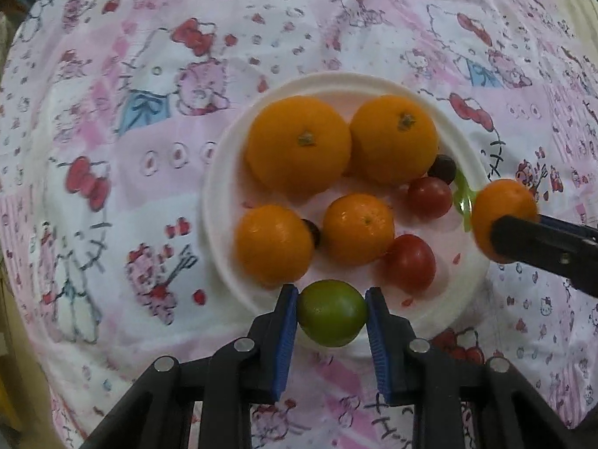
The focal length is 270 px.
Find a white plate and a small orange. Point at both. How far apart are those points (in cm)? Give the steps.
White plate: at (230, 190), depth ≈ 15.6 cm
Small orange: at (359, 222), depth ≈ 14.8 cm
Difference in the image plane ≈ 7.9 cm
Depth difference = 15.6 − 14.8 = 0.8 cm
Total distance = √(difference in the image plane² + depth difference²) = √(7.9² + 0.8²) = 7.9 cm
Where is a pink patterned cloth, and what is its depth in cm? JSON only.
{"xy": [135, 60], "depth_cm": 16.3}
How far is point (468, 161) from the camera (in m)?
0.189
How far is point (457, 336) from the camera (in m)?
0.175
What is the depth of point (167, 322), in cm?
14.3
